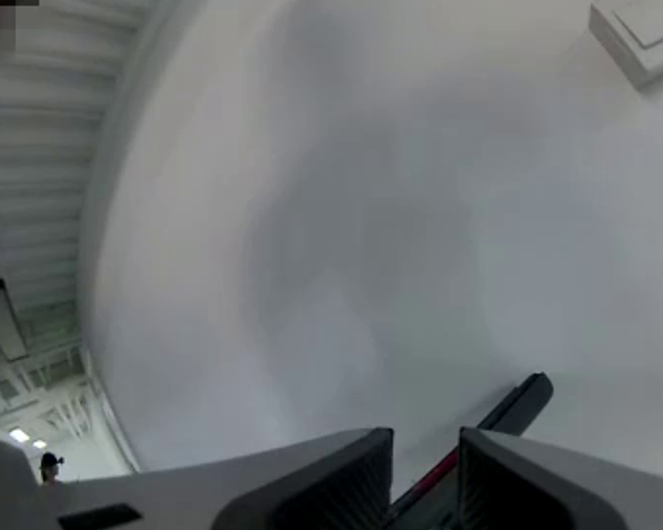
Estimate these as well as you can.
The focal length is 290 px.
The point at [632, 429] sits 181 millimeters from the camera.
As the crow flies, the point at [419, 147] to the nozzle @ [515, 403] is 298 millimeters.
The depth of the nozzle @ [515, 403] is 216 millimeters.
The z-distance from the camera to the point at [243, 153] is 545 millimeters.
The distance between the lens and the point at [609, 384] is 202 millimeters.
The Euclidean distance from the point at [632, 429] to the point at [452, 81] measures 453 millimeters.
In this image, the depth of the point at [184, 278] is roughly 754 millimeters.
From the viewpoint of this photo, the point at [419, 147] is 326 millimeters away.
